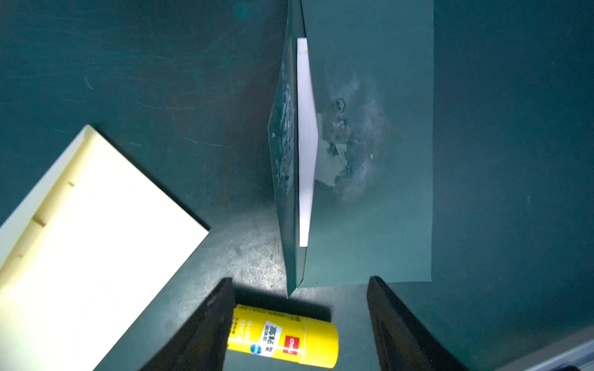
**Is the gripper's horizontal pixel coordinate larger or smaller than the dark green envelope seen at <369, 224>'s, when x is measured from the left edge of the camera image?
(1) larger
(2) smaller**
(2)

**With y measured upward from the image's bottom edge, is the y of the glue stick seen at <283, 337> less than the y of the dark green envelope seen at <369, 224>?
(1) yes
(2) no**
(1)

